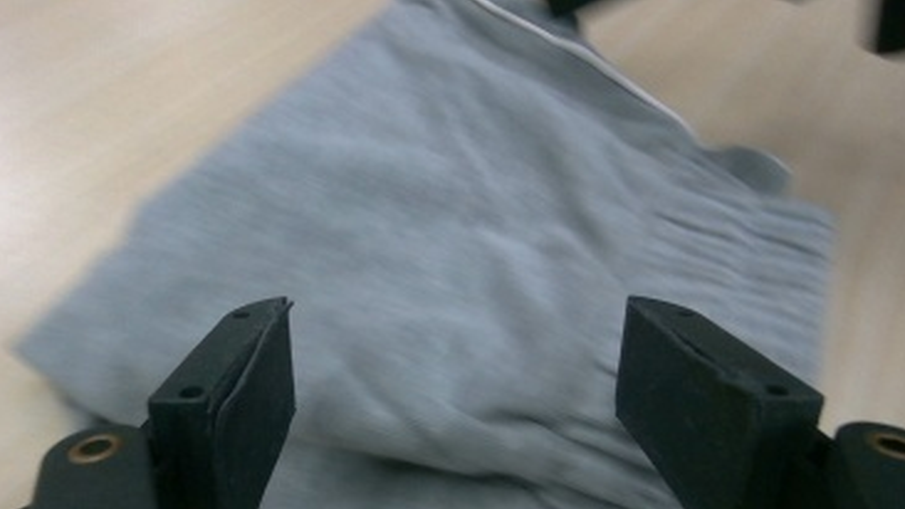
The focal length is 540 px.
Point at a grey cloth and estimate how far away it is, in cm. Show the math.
Location: (473, 245)
Opposite edges: (67, 294), (827, 294)
Apparent size = 827 − 67 = 760 px
Physical size ≈ 26.5 cm
Depth = focal length × physical size ÷ apparent size = 540 × 26.5 ÷ 760 = 18.8 cm
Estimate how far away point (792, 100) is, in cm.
27.7
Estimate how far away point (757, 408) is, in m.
0.063
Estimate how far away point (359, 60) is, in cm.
22.7
